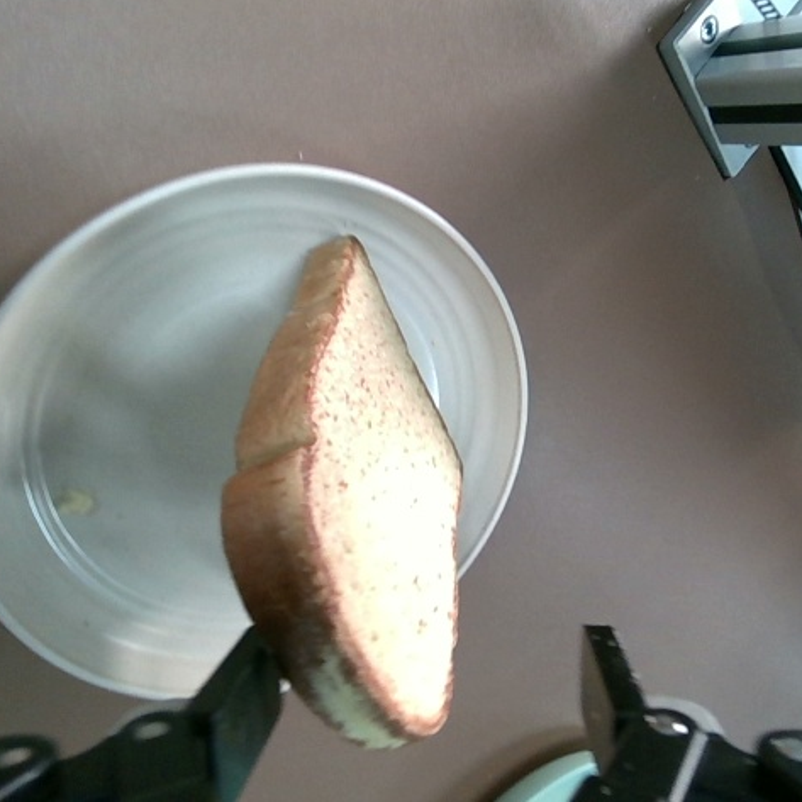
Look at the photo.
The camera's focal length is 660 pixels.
Prompt: What's the image-vertical offset of the bread @ <356, 531> from the gripper's line in the wrist camera?
Response: up by 3.2 cm

Prompt: What's the image-vertical offset of the plate @ <112, 465> from the gripper's line in the wrist camera?
Response: up by 3.5 cm

Prompt: How much left-right adjustment before the fingers are lined up with the bread @ <356, 531>?
Response: left by 1.7 cm

Prompt: Need the left-right offset of the plate @ <112, 465> wrt the fingertips.
Response: left by 11.3 cm

Prompt: How far is the plate @ <112, 465> beyond where the jaws currently end, along the gripper axis?
Response: about 6.3 cm

